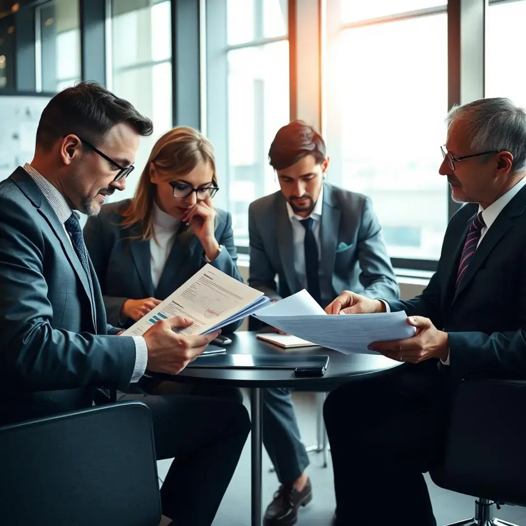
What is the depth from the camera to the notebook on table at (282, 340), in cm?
222.9
